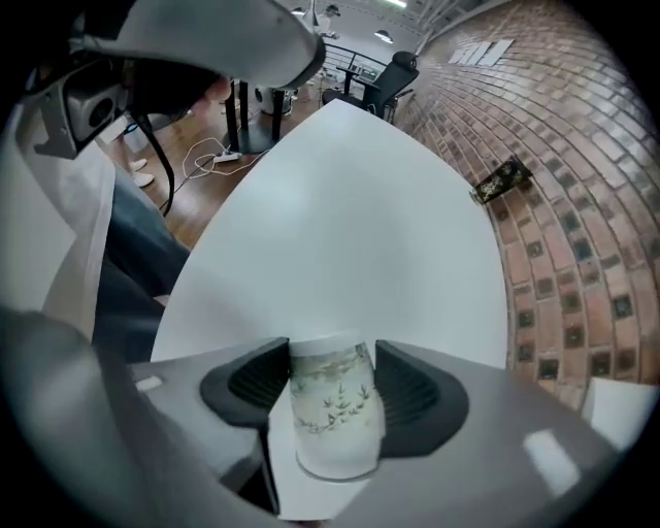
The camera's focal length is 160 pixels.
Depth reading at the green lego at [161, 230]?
Green lego not found
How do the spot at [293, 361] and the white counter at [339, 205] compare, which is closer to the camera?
The spot at [293, 361]
